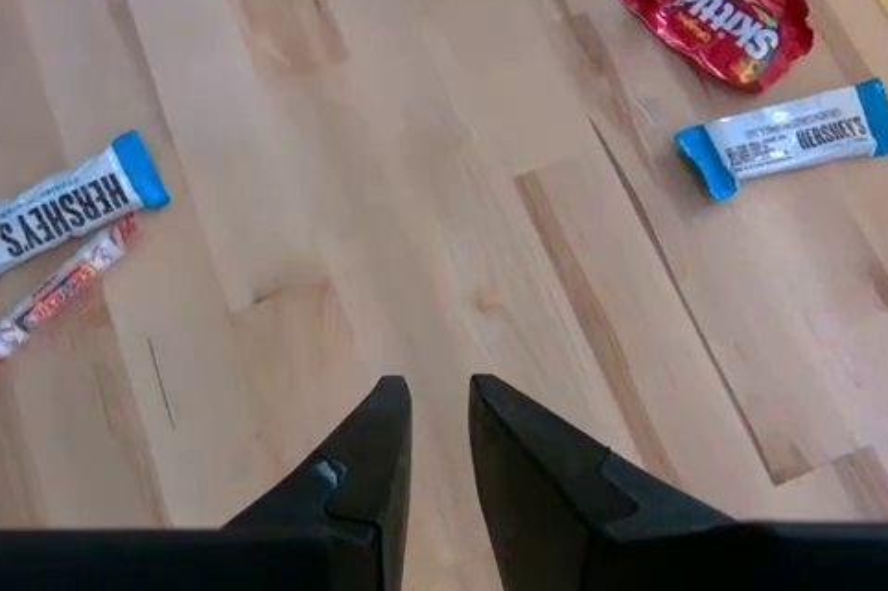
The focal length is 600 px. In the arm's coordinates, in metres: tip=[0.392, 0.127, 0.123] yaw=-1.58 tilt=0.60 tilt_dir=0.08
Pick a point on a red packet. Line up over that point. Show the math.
Red packet: pixel (728, 21)
Going straight down, the gripper lands at: (443, 430)
Error right in the picture ≈ 0.130 m
Error up in the picture ≈ 0.177 m
Picture right, in the arm's axes = (cos(yaw), sin(yaw)) = (cos(-1.58), sin(-1.58)) = (-0.009, -1.000)
Picture up, in the arm's axes = (-sin(yaw), cos(yaw)) = (1.000, -0.009)
Move = error right * picture right + error up * picture up = 0.130 * (-0.009, -1.000) + 0.177 * (1.000, -0.009) = (0.176, -0.132) m
New position = tip + move = (0.392, 0.127) + (0.176, -0.132) = (0.568, -0.005) m
Length of the move = sqrt(0.176^2 + (-0.132)^2) = 0.220 m
Lined up already (within 0.02 m)? 0.220 >= 0.02, so no
